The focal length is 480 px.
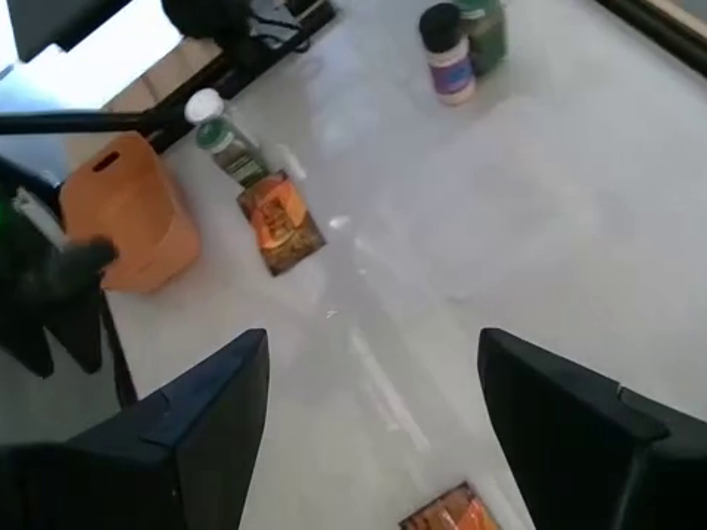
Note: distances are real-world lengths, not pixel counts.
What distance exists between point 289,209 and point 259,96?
21.0 cm

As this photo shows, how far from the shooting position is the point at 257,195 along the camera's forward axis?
612mm

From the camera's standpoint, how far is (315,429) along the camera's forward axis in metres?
0.507

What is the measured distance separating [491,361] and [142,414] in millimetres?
67

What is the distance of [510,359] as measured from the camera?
91 millimetres

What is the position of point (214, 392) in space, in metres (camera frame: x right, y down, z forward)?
(-0.022, 0.020, 0.073)

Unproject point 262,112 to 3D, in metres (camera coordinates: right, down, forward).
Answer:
(-0.130, -0.218, 0.683)

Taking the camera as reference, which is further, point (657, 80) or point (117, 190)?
point (117, 190)

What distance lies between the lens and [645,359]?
43.0 centimetres

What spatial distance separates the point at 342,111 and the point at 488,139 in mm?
196

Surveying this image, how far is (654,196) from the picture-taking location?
1.546 feet

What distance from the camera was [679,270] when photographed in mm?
444

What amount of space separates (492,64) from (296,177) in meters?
0.269

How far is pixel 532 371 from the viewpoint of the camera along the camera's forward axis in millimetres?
84

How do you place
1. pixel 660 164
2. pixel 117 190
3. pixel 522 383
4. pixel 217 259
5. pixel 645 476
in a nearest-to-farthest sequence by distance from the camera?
pixel 645 476 < pixel 522 383 < pixel 660 164 < pixel 217 259 < pixel 117 190

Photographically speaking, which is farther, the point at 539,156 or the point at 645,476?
the point at 539,156

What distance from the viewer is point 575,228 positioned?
486 mm

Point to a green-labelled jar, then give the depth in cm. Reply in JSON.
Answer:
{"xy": [215, 133], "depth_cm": 54.8}
